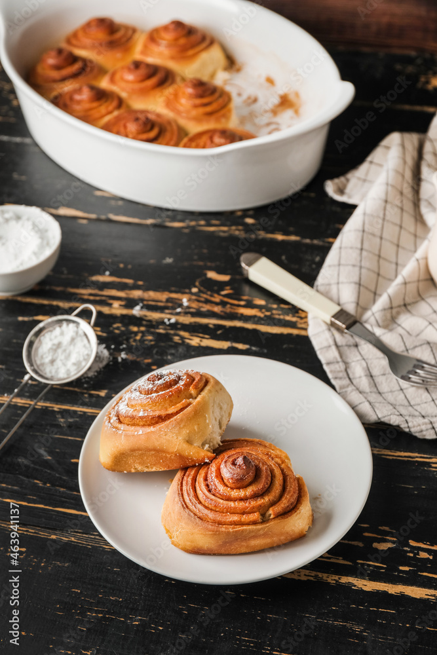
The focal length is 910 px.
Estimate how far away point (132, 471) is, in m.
0.611
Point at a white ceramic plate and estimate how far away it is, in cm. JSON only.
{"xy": [253, 416], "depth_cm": 65.7}
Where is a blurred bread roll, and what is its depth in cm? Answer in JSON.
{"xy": [183, 50], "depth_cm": 93.3}
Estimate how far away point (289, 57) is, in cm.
94.5
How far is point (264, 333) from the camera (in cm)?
74.6
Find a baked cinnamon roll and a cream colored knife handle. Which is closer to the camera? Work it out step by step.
Baked cinnamon roll: pixel (238, 502), depth ≈ 57.1 cm
Cream colored knife handle: pixel (293, 290), depth ≈ 75.1 cm
Depths: 57.1 < 75.1
Answer: baked cinnamon roll
